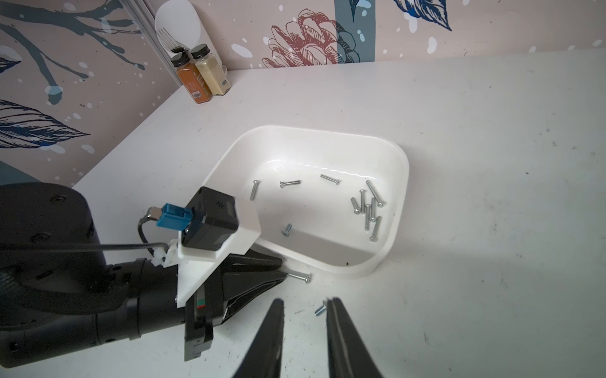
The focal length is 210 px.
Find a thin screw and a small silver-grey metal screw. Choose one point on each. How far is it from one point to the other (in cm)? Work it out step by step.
Thin screw: pixel (379, 202), depth ≈ 27.8 cm
Small silver-grey metal screw: pixel (377, 223), depth ≈ 26.6 cm
Offset across the image ≈ 2.5 cm
Depth offset = 27.8 - 26.6 = 1.2 cm
Distance = √(offset across the image² + depth offset²) = √(2.5² + 1.2²) = 2.8 cm
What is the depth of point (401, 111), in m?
0.384
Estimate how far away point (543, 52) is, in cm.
39.2
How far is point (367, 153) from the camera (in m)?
0.290
